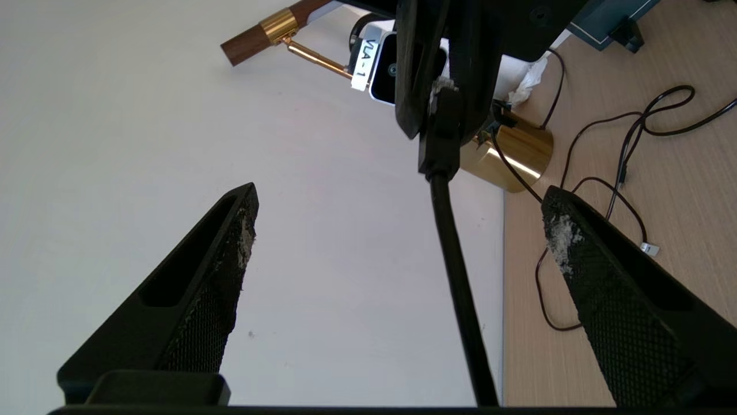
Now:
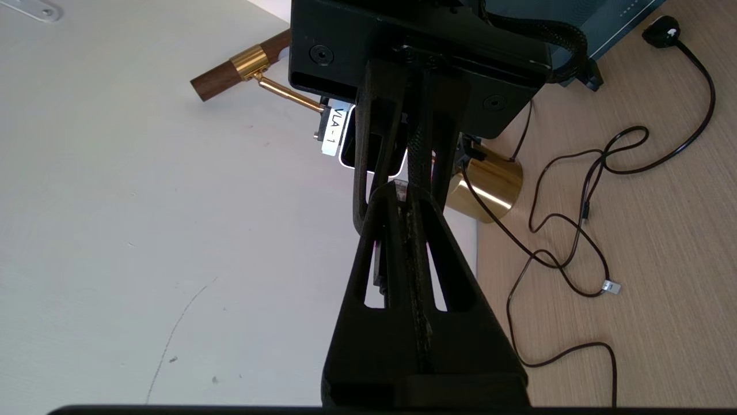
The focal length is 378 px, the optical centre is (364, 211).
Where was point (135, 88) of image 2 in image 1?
[166, 53]
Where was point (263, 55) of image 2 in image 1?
[293, 18]
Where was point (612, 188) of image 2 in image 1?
[652, 150]
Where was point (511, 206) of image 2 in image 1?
[540, 175]
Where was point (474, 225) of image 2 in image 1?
[501, 195]
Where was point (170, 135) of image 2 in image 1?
[202, 100]
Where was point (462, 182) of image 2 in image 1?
[490, 150]
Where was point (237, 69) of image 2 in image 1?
[266, 33]
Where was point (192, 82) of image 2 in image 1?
[222, 46]
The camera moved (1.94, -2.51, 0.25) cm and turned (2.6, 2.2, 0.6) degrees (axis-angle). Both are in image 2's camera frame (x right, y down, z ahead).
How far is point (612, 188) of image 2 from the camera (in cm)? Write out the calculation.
In image 1: (652, 150)
Lens distortion: small
With the camera's turn undone = (652, 150) rotated by (-2.6, -2.2, -0.6) degrees = (627, 166)
Disparity in y = 166 - 188 = -22 px
Pixels from centre = 166 - 211 = -45 px
Depth = (focal length * move down - pixels from centre * move ahead) / disparity = (378 * (-2.51) - (-45) * 0.25) / (-22) = (-948.78 - (-11.25)) / (-22) = -937.53 / (-22) = 42.6 cm
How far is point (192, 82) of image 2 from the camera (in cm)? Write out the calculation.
In image 1: (222, 46)
Lens distortion: small
With the camera's turn undone = (222, 46) rotated by (-2.6, -2.2, -0.6) degrees = (206, 65)
Disparity in y = 65 - 82 = -17 px
Pixels from centre = 65 - 211 = -146 px
Depth = (focal length * move down - pixels from centre * move ahead) / disparity = (378 * (-2.51) - (-146) * 0.25) / (-17) = (-948.78 - (-36.5)) / (-17) = -912.28 / (-17) = 53.7 cm
